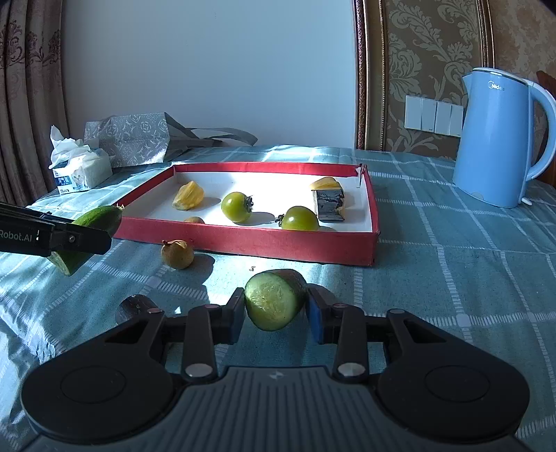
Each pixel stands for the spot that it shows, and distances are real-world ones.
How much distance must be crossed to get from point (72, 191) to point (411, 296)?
2.166 feet

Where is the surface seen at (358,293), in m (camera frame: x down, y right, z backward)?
(0.050, 0.066, -0.198)

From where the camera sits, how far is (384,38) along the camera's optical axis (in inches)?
18.29

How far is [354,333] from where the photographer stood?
73 mm

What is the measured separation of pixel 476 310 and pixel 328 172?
27.3 cm

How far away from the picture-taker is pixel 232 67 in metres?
0.66

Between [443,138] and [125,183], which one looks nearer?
[125,183]

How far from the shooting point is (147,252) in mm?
257

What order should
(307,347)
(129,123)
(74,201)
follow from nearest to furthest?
(307,347) < (74,201) < (129,123)

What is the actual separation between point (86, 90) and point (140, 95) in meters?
0.36

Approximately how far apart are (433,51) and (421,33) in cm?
5.6

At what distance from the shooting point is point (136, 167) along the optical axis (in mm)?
553

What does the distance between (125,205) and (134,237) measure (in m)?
0.07

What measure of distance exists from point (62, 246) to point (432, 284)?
0.948ft

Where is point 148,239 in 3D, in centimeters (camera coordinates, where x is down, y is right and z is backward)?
(0.9, -14.0, -26.4)

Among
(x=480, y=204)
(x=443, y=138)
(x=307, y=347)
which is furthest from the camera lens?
(x=443, y=138)

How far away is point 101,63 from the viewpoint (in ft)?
2.32

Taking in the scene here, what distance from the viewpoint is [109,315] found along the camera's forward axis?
18.1 centimetres

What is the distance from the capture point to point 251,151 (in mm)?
573

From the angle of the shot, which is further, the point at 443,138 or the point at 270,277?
the point at 443,138

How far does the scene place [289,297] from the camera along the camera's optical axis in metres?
0.12

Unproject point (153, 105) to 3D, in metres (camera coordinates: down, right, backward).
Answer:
(-0.447, -0.434, -0.774)

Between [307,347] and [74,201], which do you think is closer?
[307,347]
